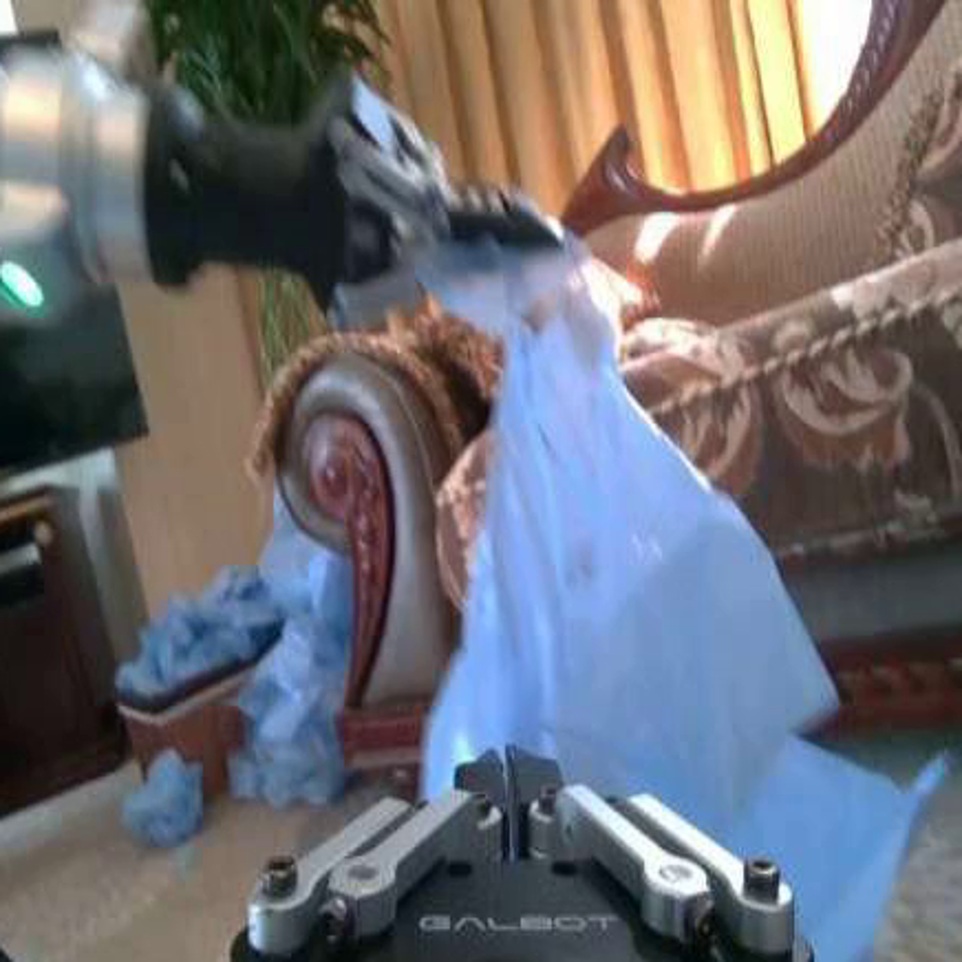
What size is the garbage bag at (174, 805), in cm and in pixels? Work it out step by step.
Actual size ~ 12.8 cm
Edge pixels: (145, 783), (199, 824)
Size in the image = sqrt((199 - 145)**2 + (824 - 783)**2) = 68 px
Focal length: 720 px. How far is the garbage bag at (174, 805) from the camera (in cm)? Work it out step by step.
Depth = focal length * actual size / size in the image = 720 * 12.8 / 68 = 135.5 cm
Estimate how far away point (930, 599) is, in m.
0.814
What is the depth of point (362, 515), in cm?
115.3
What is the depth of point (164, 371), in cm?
254.5
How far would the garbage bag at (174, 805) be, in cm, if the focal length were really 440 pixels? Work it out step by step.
Depth = focal length * actual size / size in the image = 440 * 12.8 / 68 = 82.8 cm
